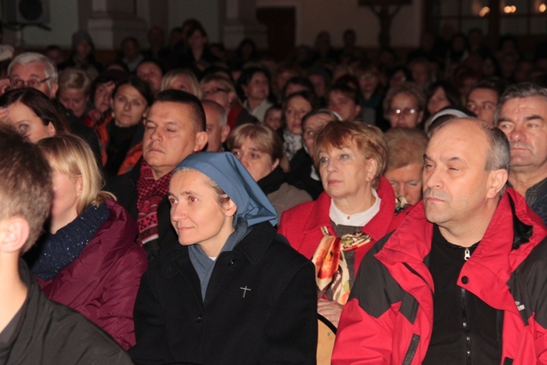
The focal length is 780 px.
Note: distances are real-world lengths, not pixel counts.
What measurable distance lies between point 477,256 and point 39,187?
64.0 inches

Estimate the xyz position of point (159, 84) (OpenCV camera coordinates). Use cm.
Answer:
(-115, -98, 784)

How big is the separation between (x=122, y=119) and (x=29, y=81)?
0.88 meters

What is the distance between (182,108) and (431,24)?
16111mm

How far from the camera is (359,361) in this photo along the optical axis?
282 cm

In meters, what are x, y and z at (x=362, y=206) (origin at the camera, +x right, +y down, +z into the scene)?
(0.45, 0.12, 3.93)

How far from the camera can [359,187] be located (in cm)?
389

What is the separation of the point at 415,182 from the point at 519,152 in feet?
2.63

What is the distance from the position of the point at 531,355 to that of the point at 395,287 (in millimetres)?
516

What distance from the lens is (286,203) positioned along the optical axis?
15.5ft

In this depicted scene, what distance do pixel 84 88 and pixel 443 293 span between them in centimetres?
480

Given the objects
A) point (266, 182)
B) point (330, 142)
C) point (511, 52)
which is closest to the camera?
point (330, 142)

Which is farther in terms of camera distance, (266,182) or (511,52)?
(511,52)

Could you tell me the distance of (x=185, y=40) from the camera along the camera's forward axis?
38.7ft

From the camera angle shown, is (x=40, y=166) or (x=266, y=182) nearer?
(x=40, y=166)

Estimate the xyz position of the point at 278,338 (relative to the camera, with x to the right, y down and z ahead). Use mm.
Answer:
(17, 564, 2835)

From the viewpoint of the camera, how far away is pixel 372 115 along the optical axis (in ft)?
29.5

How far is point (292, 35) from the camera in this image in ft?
65.9

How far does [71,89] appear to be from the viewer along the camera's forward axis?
683 centimetres

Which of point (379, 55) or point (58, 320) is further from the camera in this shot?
point (379, 55)

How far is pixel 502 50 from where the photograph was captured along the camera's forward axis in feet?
50.9

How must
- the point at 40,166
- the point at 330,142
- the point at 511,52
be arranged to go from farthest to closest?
the point at 511,52
the point at 330,142
the point at 40,166

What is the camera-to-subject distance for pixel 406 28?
19.5 metres
